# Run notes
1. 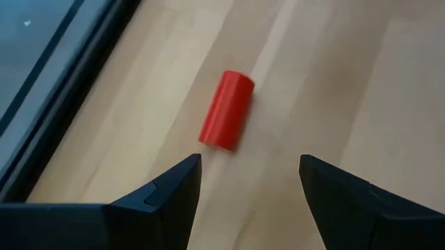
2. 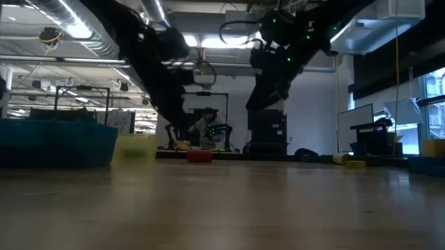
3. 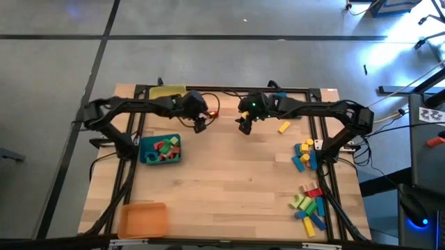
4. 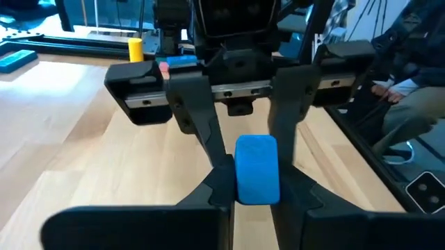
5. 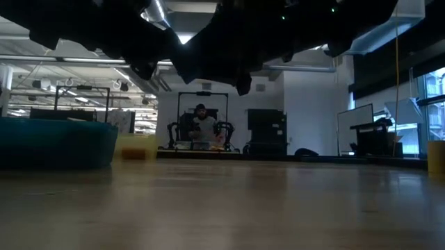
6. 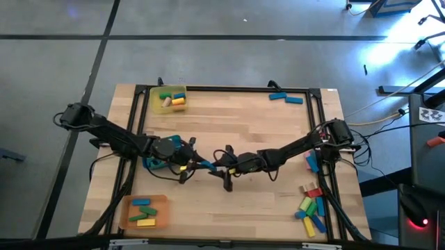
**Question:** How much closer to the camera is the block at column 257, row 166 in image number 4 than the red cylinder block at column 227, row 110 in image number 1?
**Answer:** 0.086 m

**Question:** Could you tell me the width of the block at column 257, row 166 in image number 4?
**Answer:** Around 0.016 m

